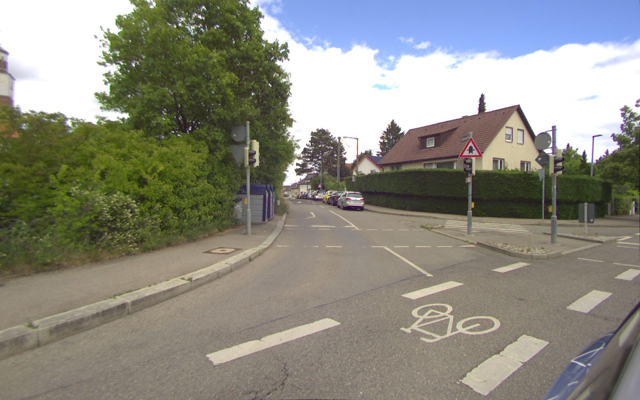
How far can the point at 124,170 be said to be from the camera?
737 cm

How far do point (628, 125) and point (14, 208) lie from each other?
120 ft

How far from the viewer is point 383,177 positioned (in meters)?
28.6

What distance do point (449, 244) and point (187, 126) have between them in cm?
1002

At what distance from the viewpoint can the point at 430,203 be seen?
77.6ft

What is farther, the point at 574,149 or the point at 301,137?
the point at 574,149

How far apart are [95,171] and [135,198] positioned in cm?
109

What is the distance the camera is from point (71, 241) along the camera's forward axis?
237 inches

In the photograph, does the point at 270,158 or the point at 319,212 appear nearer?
the point at 270,158

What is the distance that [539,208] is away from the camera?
70.4 ft

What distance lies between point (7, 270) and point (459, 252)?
30.8 feet

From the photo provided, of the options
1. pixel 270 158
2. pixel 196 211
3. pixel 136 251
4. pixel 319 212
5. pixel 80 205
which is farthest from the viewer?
pixel 319 212

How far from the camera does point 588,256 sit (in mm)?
8467

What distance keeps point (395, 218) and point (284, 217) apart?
20.7 feet

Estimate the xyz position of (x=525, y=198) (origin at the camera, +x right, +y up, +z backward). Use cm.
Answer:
(1358, -16, -2137)

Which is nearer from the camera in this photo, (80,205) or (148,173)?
(80,205)

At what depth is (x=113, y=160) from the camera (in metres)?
7.69

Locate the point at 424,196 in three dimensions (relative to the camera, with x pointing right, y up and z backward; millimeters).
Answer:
(7864, -43, -23979)

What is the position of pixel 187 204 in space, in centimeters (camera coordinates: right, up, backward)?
(-364, -24, -941)

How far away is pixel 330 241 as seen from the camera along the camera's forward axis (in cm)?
1035

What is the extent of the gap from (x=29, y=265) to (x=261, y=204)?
9192mm

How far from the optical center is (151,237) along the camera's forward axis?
7.74 meters

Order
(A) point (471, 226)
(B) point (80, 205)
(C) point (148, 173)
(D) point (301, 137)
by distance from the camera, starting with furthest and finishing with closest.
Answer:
(D) point (301, 137), (A) point (471, 226), (C) point (148, 173), (B) point (80, 205)
